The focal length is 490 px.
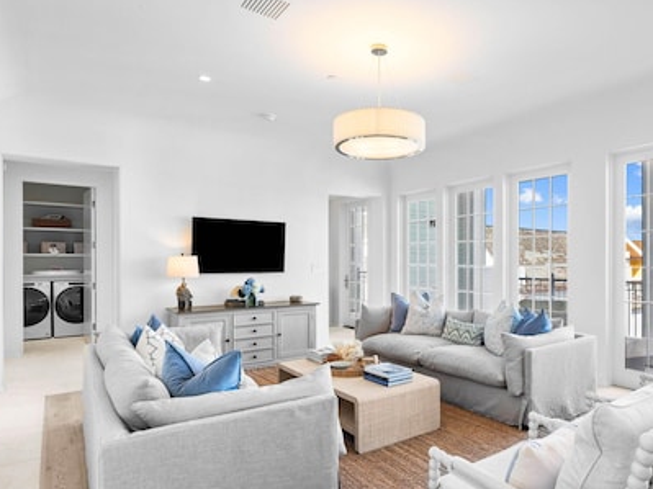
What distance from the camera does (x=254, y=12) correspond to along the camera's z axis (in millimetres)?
3194

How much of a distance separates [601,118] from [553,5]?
193cm

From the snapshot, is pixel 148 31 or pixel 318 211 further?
pixel 318 211

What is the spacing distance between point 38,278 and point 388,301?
5.03 m

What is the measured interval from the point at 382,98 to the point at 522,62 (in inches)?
56.4

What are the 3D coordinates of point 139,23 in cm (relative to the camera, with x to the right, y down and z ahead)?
(-118, -142, 345)

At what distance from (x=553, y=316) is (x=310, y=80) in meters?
3.36

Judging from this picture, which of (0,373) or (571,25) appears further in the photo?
(0,373)

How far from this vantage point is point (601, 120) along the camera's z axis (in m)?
4.34

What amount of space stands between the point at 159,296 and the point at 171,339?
9.12 feet

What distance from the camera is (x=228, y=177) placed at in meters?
6.22

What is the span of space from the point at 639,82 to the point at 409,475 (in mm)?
3723

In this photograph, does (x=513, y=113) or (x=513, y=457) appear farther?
(x=513, y=113)

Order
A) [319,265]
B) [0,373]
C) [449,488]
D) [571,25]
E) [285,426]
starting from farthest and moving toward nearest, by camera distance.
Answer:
[319,265]
[0,373]
[571,25]
[285,426]
[449,488]

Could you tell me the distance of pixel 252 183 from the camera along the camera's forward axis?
20.9 ft

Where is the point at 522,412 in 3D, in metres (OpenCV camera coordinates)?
(1.42, 1.22, 3.35)

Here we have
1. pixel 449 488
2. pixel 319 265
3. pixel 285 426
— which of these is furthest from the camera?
pixel 319 265

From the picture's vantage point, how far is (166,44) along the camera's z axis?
12.3 feet

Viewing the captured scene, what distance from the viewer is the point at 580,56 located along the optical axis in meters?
3.54

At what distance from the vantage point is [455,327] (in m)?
4.51

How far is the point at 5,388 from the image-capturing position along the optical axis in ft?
16.5

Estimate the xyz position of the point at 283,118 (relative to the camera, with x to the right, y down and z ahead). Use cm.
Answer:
(-43, -135, 551)

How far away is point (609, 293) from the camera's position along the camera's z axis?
14.1 ft
